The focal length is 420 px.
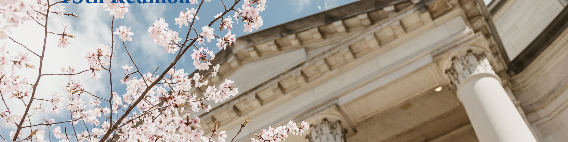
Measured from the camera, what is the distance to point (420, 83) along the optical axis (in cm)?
1374

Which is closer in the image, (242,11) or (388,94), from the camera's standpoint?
(242,11)

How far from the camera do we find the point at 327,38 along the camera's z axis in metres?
17.6

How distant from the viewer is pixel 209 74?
1988 centimetres

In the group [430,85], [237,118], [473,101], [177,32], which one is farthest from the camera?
[237,118]

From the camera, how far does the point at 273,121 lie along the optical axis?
51.9ft

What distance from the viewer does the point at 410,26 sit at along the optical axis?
14469 millimetres

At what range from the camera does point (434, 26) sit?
14.3 m

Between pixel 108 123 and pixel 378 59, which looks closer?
pixel 108 123

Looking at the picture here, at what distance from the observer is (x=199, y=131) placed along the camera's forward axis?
6.21m

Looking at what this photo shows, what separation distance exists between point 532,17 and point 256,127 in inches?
574

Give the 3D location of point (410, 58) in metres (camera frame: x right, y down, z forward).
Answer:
(4.10, -0.40, 13.65)

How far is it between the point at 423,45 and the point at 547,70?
5513 mm

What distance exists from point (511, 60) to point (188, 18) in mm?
15870

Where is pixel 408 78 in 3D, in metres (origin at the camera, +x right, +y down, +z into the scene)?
(4.02, 0.24, 13.52)

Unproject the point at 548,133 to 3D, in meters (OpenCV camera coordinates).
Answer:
(8.96, 2.13, 14.23)

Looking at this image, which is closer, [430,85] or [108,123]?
[108,123]

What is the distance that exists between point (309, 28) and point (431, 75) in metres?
5.75

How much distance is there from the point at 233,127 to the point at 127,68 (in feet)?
29.7

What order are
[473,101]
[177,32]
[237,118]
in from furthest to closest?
[237,118]
[473,101]
[177,32]

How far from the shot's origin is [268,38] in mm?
18531

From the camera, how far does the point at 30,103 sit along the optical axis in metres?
5.89

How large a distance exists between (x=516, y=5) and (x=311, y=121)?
585 inches
